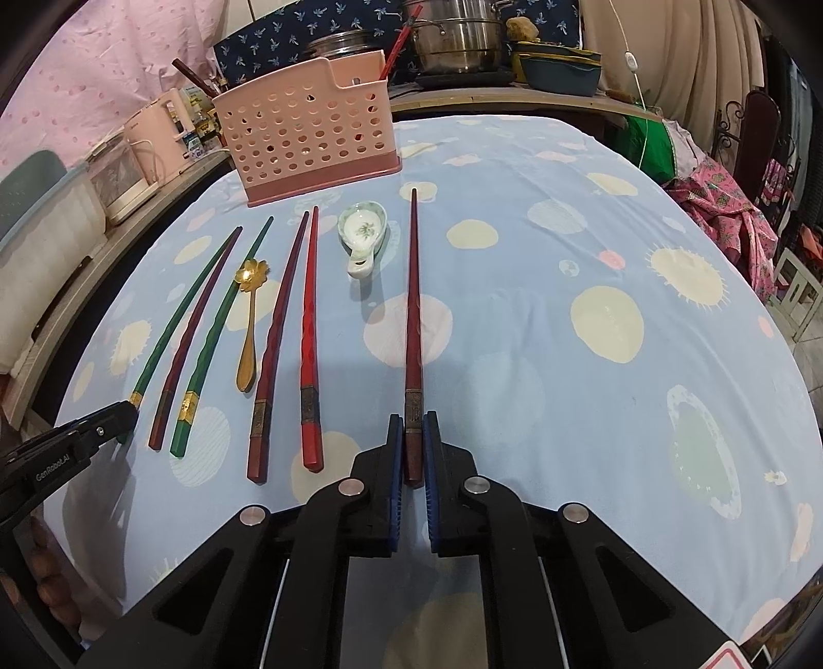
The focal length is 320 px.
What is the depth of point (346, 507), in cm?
6.4
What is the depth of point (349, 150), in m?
0.28
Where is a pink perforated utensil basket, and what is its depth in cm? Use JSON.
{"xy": [304, 138], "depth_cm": 26.4}
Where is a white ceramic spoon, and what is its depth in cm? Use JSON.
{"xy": [362, 226], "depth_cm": 22.6}
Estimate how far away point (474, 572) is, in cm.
8.8
